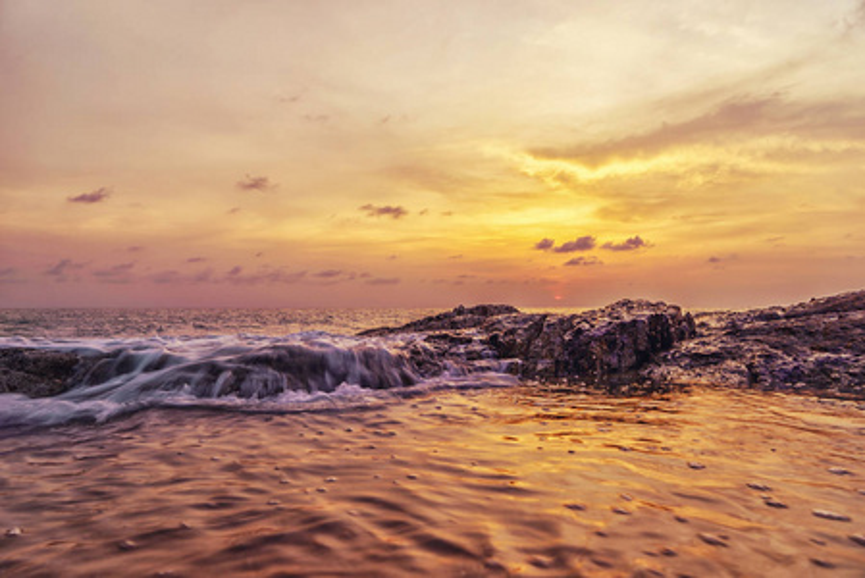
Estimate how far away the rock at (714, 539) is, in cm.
306.8
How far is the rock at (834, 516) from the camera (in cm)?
341.4
